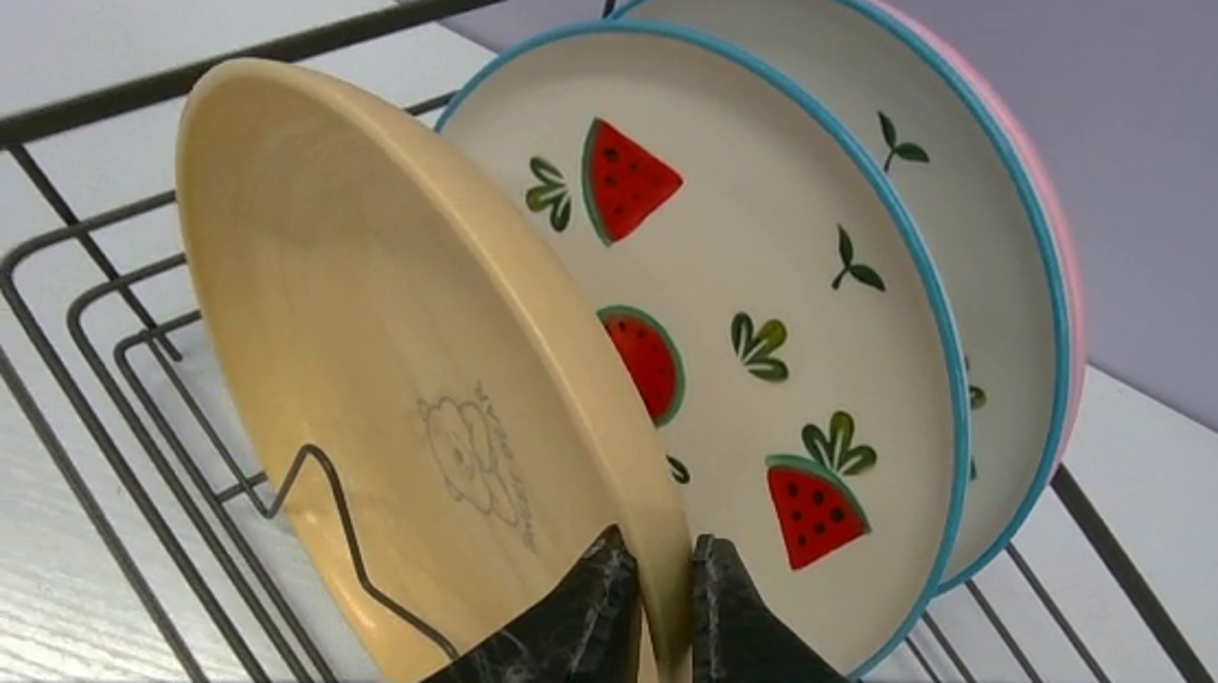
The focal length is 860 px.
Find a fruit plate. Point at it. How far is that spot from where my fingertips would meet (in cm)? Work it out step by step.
Where the fingertips would meet: at (665, 553), depth ≈ 14.9 cm
Fruit plate: at (748, 252), depth ≈ 22.3 cm
Ahead = object depth - fingertip depth = 22.3 - 14.9 = 7.4 cm
Right of the fingertips ≈ 1.8 cm
Down from the fingertips ≈ -7.0 cm
Total distance = √(ahead² + right² + down²) = √(7.4² + 1.8² + (-7.0)²) = 10.3 cm
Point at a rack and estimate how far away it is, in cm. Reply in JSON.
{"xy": [110, 381], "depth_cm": 29.0}
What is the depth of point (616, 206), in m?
0.242
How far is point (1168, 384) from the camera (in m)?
0.496
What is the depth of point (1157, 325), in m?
0.455
